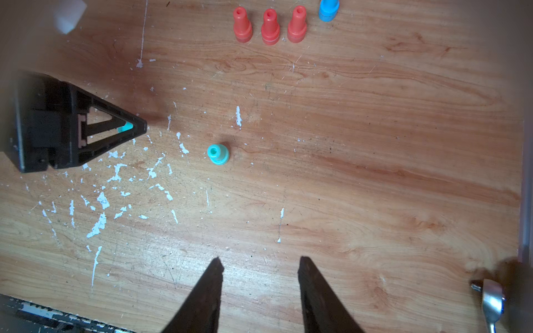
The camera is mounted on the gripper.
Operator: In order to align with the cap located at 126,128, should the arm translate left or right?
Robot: left
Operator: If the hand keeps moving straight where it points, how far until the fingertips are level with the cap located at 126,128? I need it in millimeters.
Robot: 173
